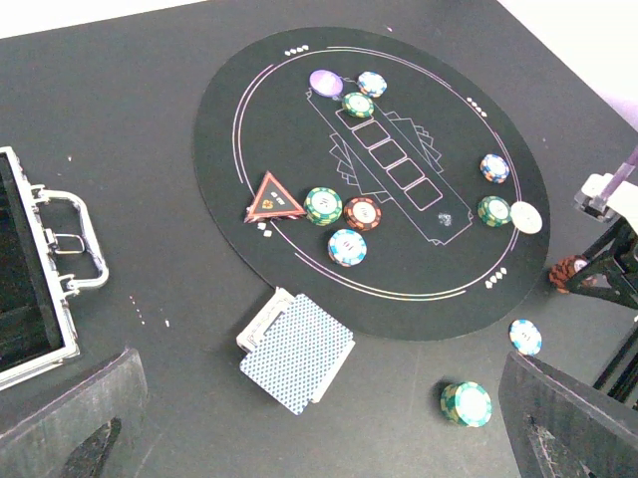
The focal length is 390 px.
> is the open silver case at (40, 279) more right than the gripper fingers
No.
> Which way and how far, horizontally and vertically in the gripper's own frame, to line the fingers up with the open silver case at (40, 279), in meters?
0.229 m left, 0.091 m down.
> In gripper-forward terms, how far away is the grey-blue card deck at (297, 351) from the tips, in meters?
0.192 m.
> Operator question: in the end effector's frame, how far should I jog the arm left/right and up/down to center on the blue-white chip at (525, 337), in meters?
0.230 m right, 0.218 m down.
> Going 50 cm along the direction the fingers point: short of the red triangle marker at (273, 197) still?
No.
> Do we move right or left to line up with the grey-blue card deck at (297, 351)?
Left.
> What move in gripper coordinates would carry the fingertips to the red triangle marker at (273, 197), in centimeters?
5.6 cm left, 7.0 cm down, 33.4 cm forward.
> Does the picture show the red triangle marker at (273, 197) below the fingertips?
No.
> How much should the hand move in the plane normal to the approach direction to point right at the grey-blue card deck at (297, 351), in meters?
0.022 m left, 0.160 m down.
